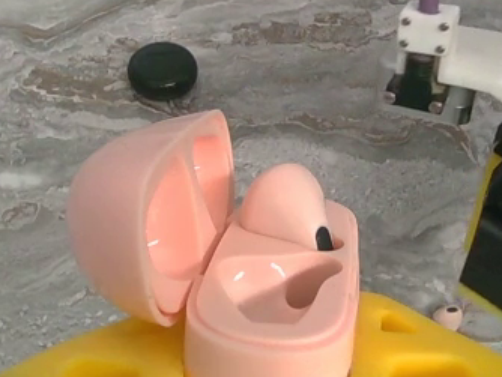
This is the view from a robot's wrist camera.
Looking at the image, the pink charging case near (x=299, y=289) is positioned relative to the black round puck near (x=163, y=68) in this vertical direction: down.
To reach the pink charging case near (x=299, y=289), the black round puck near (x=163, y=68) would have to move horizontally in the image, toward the right.
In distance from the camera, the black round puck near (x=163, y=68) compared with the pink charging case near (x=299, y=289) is farther.
